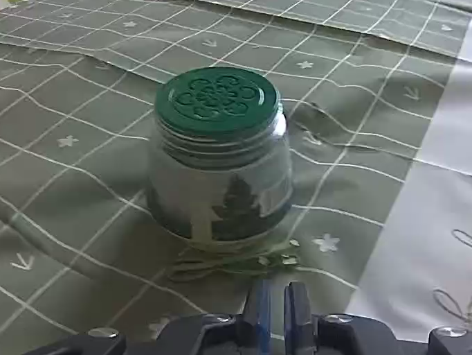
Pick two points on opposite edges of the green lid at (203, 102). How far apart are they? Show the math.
Actual size ≈ 6.4 cm
Opposite edges: (156, 102), (278, 102)
Size in the image = 278 - 156 = 122 px
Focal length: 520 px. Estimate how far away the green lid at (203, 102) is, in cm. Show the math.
Depth = focal length · actual size / size in the image = 520 · 6.4 / 122 = 27.3 cm
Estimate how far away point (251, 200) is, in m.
0.267
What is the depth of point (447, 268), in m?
0.279
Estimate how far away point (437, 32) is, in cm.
55.4
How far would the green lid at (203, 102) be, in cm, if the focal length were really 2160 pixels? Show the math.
Depth = focal length · actual size / size in the image = 2160 · 6.4 / 122 = 113.3 cm
